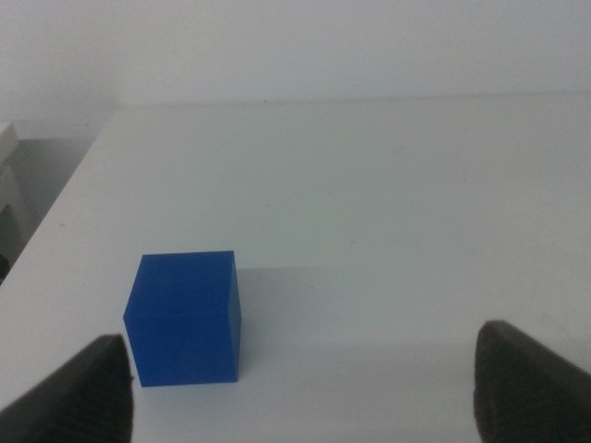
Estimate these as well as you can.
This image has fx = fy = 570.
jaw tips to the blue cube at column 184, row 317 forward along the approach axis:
0.13m.
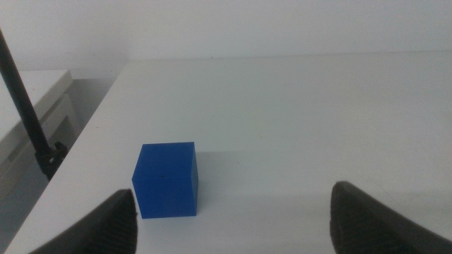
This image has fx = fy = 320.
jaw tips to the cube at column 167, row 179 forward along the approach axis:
0.13m.
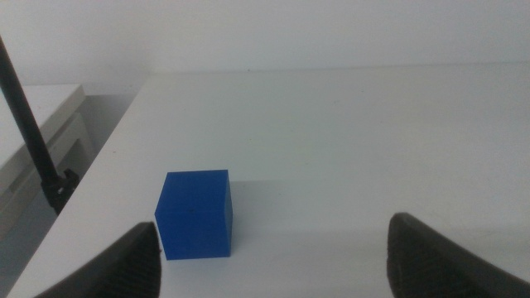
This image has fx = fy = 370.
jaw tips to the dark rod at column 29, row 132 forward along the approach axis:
0.29m.
